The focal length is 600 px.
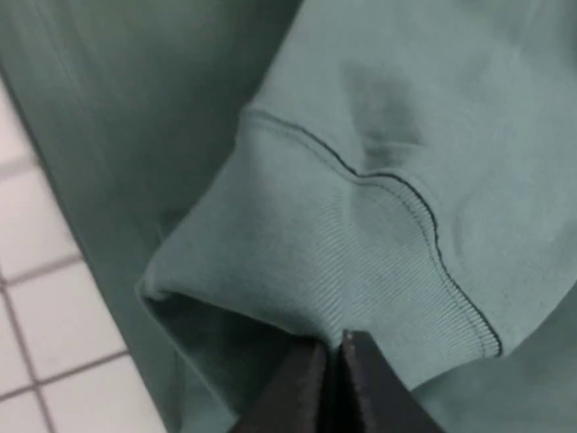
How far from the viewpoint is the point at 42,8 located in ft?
0.751

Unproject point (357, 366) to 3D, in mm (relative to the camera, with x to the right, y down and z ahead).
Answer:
(11, 25, 98)

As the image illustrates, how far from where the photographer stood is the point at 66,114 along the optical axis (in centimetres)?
22.9

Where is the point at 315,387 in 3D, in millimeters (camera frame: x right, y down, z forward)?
(4, 26, 91)

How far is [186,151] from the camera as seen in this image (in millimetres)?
227

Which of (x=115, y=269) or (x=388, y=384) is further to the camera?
(x=115, y=269)

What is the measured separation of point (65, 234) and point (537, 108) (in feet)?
0.580

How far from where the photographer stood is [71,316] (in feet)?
0.754

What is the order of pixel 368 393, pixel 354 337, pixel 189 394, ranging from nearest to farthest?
pixel 368 393 < pixel 354 337 < pixel 189 394

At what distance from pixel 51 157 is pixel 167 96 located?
0.048 meters

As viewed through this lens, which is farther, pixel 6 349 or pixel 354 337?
pixel 6 349

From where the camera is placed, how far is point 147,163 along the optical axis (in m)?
0.228

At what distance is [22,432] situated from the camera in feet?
0.751

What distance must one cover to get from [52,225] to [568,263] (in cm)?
18.5

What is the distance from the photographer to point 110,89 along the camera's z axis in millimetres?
229

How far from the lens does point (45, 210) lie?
9.09 inches

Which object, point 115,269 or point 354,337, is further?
point 115,269

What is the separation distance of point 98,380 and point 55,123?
0.320ft

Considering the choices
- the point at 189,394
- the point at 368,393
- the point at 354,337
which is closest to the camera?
the point at 368,393

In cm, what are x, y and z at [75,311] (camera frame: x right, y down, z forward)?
(-8.0, 3.6, 23.0)

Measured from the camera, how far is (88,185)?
0.229 meters

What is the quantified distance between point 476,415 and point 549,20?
0.143m
